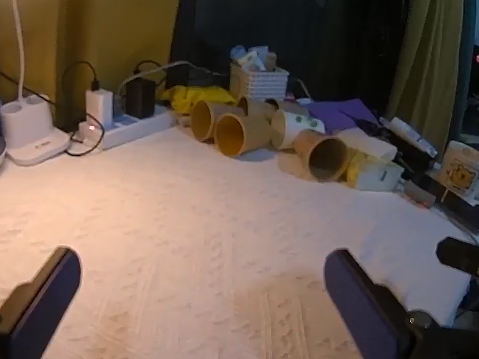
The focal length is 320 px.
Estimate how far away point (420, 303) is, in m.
0.25
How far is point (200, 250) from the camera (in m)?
0.31
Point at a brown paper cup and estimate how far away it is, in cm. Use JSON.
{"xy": [238, 134], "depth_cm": 51.8}
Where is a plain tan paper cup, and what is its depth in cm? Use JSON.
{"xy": [206, 113], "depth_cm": 55.3}
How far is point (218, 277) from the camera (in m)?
0.28
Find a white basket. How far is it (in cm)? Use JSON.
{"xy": [246, 83], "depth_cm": 60.2}
